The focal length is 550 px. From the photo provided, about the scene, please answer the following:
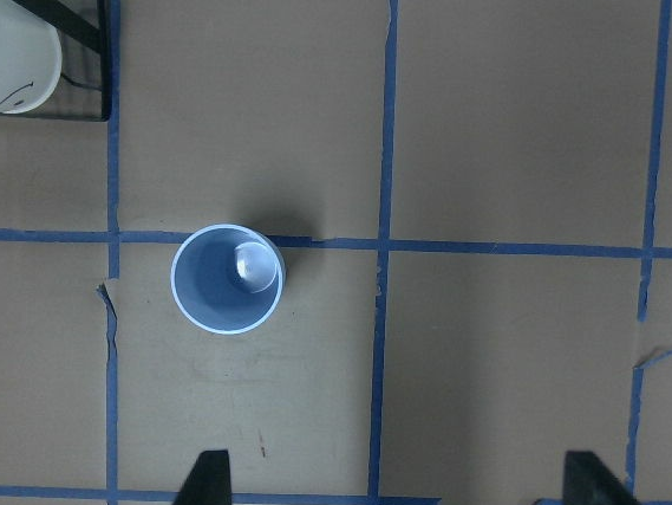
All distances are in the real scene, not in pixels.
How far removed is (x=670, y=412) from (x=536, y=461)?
132 millimetres

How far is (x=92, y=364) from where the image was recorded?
1.630 ft

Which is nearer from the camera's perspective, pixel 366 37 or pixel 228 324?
pixel 228 324

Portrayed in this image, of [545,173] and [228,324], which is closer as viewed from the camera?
[228,324]

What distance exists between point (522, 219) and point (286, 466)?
0.311 m

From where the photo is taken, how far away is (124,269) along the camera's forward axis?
49.3 cm

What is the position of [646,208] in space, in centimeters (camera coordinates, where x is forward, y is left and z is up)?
(48.6, -27.9, 3.9)

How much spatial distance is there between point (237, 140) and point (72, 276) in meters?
0.191

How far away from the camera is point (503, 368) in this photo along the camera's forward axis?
494 millimetres

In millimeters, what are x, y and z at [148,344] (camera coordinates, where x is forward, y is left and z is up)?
(496, 169, -83)

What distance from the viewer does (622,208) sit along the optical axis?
0.486 meters

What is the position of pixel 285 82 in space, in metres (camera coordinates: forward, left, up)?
(0.484, 0.044, 0.148)

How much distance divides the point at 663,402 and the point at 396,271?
277mm

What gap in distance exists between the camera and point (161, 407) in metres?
0.498

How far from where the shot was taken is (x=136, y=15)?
1.579ft

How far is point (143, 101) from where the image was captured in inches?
19.09

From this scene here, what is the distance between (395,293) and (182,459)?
9.70 inches

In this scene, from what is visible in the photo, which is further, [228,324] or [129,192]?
[129,192]

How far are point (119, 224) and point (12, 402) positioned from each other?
7.50 inches

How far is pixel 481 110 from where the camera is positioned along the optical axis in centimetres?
48.3

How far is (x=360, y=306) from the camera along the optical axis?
0.493m
